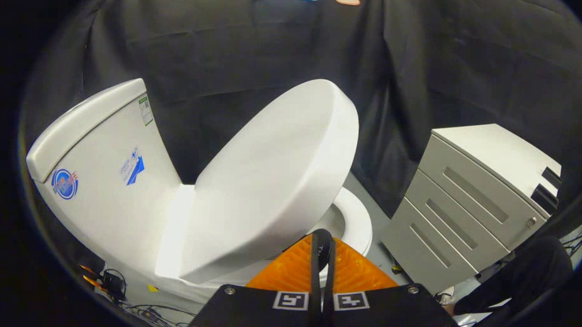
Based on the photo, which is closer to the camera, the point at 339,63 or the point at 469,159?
the point at 469,159

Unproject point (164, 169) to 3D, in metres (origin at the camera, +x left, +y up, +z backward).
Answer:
(0.305, -0.022, -0.428)

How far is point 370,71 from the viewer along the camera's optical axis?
1064mm

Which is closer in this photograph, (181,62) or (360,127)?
(181,62)

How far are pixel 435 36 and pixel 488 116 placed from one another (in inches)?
22.24

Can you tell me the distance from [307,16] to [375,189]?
111.0 centimetres

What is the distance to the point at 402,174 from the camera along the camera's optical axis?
114.4cm

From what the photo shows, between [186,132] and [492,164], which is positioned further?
[186,132]

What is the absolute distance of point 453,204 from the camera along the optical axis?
385 millimetres

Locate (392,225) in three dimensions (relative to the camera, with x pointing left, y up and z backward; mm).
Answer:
(-349, -260, -641)

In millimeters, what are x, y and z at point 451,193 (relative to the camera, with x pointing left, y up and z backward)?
(-390, -95, -394)

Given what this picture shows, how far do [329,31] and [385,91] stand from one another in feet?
1.708

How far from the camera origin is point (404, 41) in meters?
0.841

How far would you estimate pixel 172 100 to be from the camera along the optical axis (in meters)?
0.793

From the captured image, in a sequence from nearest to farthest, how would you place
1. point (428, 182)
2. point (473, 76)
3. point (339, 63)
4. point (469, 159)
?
1. point (469, 159)
2. point (428, 182)
3. point (473, 76)
4. point (339, 63)

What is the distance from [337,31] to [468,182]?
3.508 ft

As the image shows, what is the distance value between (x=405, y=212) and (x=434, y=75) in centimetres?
82.6

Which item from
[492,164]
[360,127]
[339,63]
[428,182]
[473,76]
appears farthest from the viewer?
[360,127]

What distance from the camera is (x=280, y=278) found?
94 millimetres

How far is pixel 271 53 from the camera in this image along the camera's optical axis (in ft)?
2.798

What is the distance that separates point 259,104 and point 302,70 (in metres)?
0.297

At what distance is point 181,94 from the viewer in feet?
2.612

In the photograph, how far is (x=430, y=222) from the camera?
46.7 centimetres
